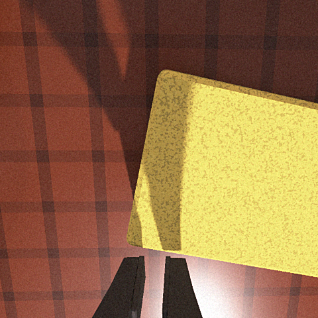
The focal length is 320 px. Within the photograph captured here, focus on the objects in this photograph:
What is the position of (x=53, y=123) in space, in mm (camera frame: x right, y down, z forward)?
(-49, -17, 154)

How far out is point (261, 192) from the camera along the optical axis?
0.403ft

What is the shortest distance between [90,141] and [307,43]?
0.110 metres

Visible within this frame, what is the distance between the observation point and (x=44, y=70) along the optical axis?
0.148m

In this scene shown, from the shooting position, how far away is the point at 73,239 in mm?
171

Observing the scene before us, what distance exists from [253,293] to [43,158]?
0.135 m

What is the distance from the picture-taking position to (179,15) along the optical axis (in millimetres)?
140

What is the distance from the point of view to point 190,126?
0.381ft

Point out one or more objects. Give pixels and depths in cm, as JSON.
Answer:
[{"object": "sponge", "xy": [262, 180], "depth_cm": 12.1}]

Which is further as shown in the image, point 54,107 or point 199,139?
point 54,107

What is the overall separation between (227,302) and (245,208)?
0.278 feet

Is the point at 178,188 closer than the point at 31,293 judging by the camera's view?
Yes

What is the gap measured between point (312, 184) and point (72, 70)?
113 millimetres

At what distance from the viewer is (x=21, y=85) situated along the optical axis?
0.150 meters

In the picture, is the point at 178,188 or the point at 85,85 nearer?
the point at 178,188

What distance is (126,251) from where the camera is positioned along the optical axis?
0.173m

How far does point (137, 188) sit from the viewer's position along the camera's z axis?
0.409ft

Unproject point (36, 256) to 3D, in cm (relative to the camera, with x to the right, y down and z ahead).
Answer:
(-6.4, 5.2, 17.5)
